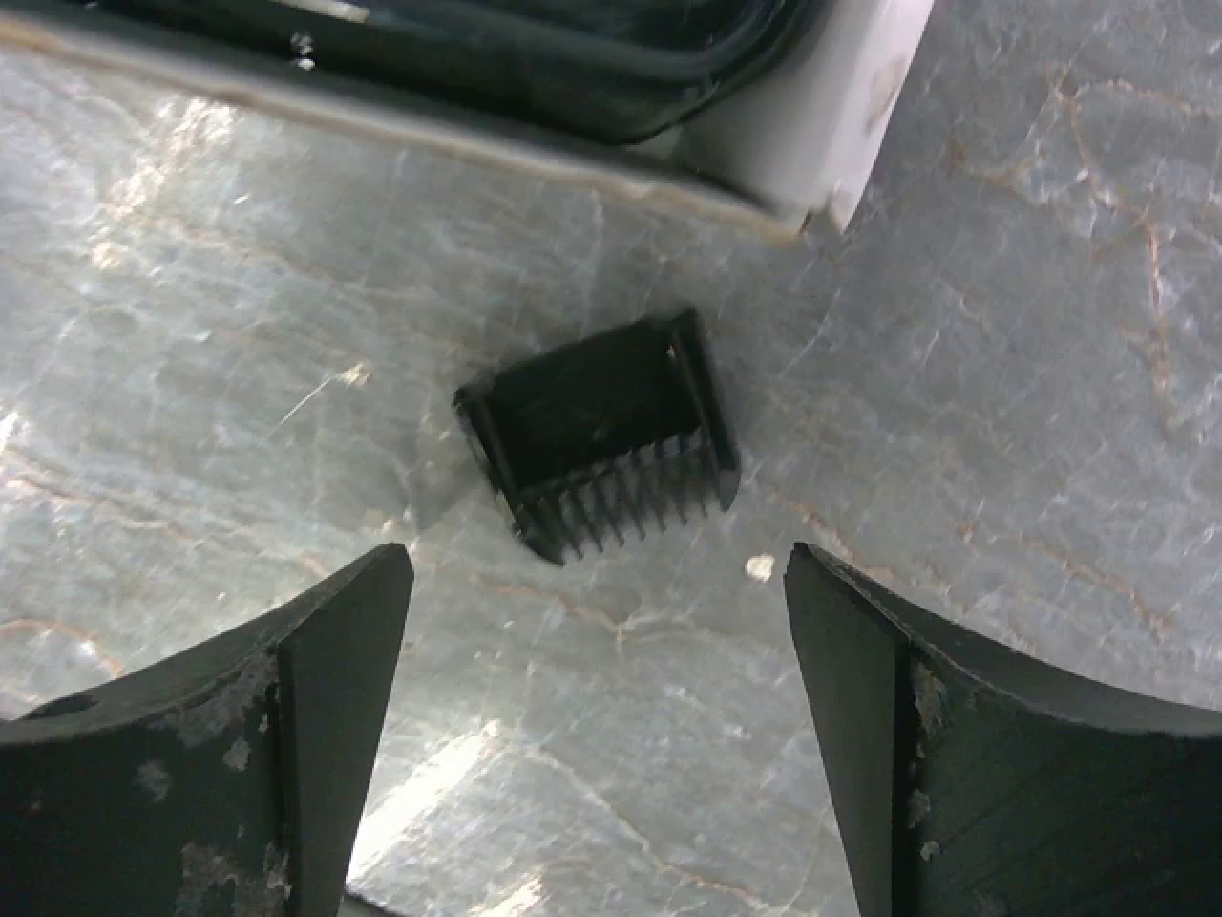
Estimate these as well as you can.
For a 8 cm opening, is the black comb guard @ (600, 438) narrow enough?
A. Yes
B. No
A
